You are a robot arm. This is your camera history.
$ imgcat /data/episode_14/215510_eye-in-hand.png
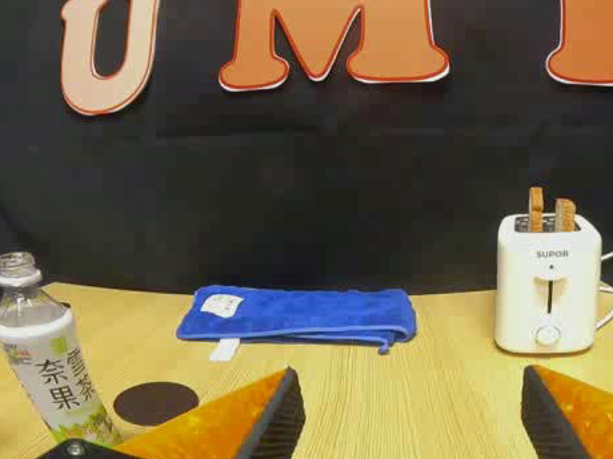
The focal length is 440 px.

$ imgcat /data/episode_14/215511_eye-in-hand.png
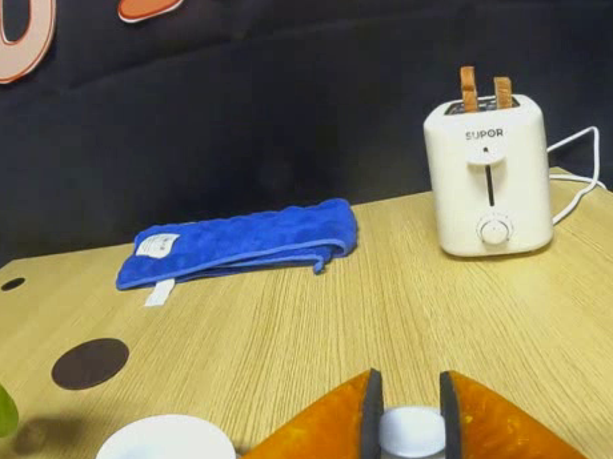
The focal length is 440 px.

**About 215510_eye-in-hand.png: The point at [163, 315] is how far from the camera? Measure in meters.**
0.676 metres

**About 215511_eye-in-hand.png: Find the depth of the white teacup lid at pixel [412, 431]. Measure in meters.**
0.115 metres

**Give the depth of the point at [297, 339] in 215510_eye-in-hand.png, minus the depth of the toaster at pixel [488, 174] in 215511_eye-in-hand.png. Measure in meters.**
0.192 metres

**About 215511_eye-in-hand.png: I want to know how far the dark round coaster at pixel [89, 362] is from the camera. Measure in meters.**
0.376 metres

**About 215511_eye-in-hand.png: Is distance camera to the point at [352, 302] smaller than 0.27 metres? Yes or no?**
no

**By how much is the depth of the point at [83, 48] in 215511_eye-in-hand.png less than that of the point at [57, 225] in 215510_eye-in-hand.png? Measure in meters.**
0.150 metres

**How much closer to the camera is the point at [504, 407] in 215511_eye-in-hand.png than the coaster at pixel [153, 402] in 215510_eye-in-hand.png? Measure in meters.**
0.290 metres

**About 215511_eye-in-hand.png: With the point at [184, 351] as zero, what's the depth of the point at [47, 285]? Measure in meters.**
0.255 metres

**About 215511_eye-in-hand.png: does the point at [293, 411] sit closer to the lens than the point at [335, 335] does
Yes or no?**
yes

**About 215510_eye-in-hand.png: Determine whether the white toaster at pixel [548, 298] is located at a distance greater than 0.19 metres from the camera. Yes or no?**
yes

